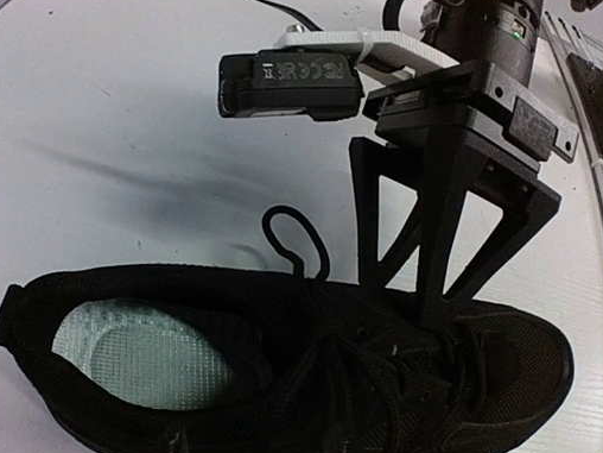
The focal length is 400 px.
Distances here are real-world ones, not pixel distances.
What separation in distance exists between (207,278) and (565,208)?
33.0 centimetres

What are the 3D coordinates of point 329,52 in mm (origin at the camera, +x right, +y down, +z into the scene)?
(11, -64, 141)

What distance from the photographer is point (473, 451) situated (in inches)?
6.09

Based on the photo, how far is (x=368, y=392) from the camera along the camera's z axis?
12.3cm

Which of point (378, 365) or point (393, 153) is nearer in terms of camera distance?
point (378, 365)

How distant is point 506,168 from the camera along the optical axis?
0.136m

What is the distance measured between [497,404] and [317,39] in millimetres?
169

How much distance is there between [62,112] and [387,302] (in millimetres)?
284

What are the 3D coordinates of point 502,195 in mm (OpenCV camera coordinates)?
(81, -12, 149)

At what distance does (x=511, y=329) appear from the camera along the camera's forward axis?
174mm

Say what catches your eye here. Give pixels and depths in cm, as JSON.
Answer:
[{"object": "pale insole", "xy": [135, 353], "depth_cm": 15.8}]

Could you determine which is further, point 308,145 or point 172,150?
point 308,145

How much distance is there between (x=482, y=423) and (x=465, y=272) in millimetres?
68

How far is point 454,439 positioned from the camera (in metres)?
0.148

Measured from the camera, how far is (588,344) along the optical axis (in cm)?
25.6

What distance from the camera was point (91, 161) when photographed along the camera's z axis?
0.260 meters

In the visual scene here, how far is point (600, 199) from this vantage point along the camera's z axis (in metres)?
0.336

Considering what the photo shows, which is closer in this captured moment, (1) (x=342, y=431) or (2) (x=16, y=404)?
(1) (x=342, y=431)
